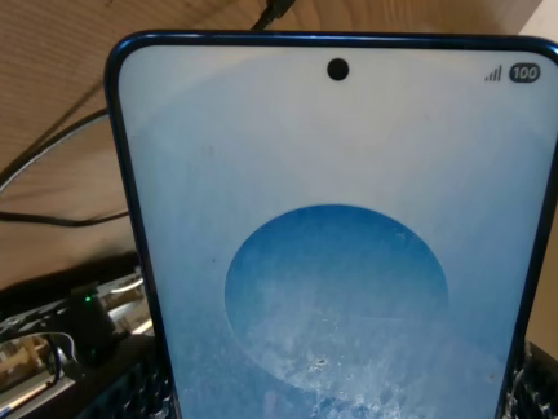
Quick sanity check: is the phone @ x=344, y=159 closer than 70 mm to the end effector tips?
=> Yes.
